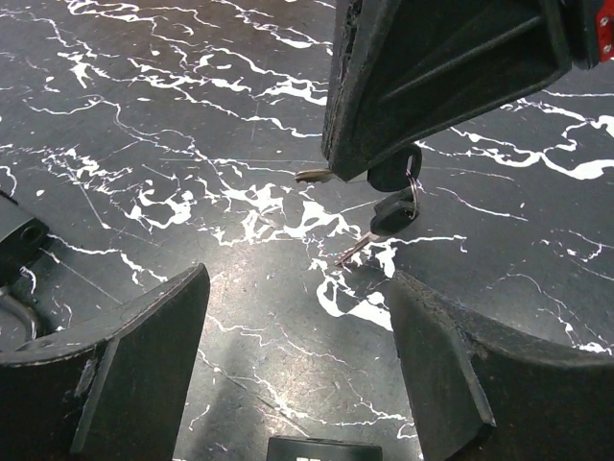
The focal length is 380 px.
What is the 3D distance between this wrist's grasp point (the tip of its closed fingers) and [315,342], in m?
0.05

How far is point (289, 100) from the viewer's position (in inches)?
11.01

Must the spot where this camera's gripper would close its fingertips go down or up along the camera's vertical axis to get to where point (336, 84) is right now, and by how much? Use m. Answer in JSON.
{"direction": "up", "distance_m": 0.069}

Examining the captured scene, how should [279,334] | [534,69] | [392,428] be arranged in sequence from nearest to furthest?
[534,69] → [392,428] → [279,334]

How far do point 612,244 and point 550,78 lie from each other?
14.6 centimetres

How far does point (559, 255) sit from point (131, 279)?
238mm

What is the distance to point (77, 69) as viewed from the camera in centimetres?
31.7

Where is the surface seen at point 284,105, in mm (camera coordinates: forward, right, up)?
(277, -11, 94)

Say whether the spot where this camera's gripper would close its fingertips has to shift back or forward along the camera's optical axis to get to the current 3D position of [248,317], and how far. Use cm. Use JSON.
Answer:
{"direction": "forward", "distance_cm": 4.8}

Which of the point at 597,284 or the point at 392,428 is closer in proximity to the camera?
the point at 392,428

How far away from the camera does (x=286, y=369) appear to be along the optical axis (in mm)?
183

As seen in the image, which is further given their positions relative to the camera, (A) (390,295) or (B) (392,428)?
(B) (392,428)

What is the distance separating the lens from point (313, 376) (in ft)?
0.59

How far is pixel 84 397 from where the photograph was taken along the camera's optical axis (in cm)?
6.7

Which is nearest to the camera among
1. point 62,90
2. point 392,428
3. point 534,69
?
point 534,69

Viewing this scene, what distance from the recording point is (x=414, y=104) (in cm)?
12.3

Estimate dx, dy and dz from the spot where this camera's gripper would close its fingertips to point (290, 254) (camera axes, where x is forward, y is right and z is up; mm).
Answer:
(66, -4, 7)

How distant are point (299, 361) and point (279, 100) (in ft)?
0.62

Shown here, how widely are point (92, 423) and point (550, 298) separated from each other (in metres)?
0.21

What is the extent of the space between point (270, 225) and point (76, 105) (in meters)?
0.20

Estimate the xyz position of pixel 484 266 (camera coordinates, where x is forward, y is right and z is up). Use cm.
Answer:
(20.3, 10.1, -1.8)

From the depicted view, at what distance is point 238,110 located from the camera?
0.911ft

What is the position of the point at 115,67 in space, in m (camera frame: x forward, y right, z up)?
(0.315, -0.156, 0.140)

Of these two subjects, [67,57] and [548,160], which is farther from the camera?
[67,57]

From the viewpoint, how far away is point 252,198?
9.31 inches

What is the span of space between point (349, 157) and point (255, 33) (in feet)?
0.81

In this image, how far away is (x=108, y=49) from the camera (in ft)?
1.08
